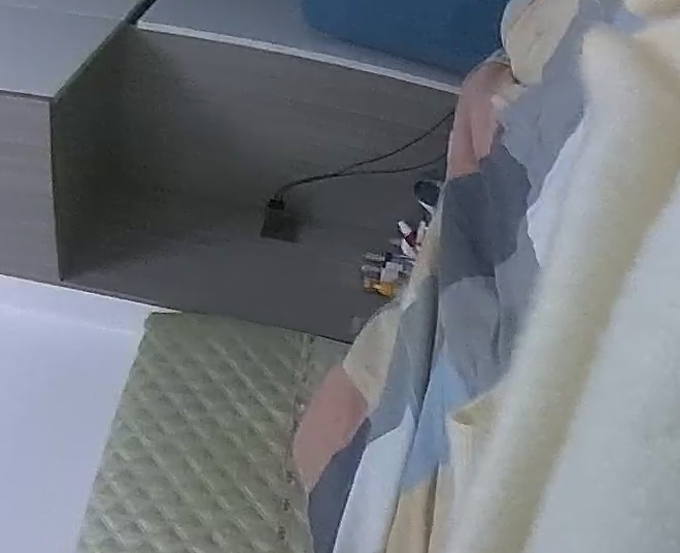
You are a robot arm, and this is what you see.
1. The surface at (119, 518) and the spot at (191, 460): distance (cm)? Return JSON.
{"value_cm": 16}
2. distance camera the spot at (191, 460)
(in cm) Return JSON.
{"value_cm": 127}
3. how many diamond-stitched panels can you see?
there's just one.
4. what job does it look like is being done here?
maybe handling or tidying bedding
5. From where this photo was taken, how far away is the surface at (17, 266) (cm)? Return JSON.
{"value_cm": 156}
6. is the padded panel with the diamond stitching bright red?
no, it's a pale green colour.
